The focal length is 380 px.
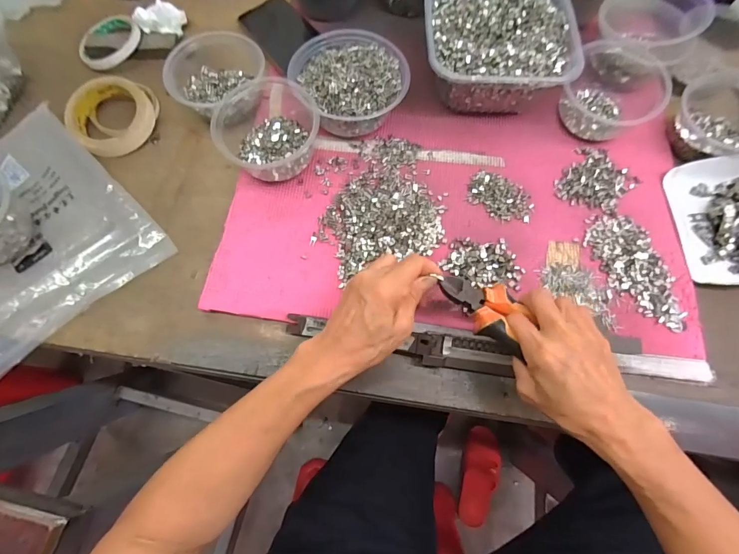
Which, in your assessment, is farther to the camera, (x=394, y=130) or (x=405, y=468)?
(x=405, y=468)

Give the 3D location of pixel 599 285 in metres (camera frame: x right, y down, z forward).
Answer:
(0.248, 0.009, 0.413)

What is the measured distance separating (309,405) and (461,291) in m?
0.17

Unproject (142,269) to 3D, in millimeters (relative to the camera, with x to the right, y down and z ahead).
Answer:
(-247, -8, 417)

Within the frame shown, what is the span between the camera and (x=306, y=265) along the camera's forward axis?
16.51 inches

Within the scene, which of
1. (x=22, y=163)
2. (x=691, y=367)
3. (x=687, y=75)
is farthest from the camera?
(x=687, y=75)

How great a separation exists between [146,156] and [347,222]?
272mm

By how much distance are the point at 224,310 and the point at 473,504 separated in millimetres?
854

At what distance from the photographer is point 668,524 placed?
266 mm

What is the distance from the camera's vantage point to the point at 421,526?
20.97 inches

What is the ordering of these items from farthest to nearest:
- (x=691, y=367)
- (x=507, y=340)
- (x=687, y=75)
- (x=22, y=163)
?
(x=687, y=75), (x=22, y=163), (x=691, y=367), (x=507, y=340)

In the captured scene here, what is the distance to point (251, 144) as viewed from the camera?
1.464 ft

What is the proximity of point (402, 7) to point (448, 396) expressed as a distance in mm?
534

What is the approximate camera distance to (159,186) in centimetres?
46.7

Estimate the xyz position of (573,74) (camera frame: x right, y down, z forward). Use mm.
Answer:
(229, -226, 428)

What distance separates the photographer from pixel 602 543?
49.4 centimetres

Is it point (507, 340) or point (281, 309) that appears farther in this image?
point (281, 309)

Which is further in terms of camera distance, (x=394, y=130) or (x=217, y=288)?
(x=394, y=130)

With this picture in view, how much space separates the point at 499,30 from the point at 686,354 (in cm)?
42.1

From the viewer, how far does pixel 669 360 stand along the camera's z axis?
0.39 metres

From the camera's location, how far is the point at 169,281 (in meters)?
0.42

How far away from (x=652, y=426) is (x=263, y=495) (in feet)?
3.05

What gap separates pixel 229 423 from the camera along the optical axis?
31.3cm
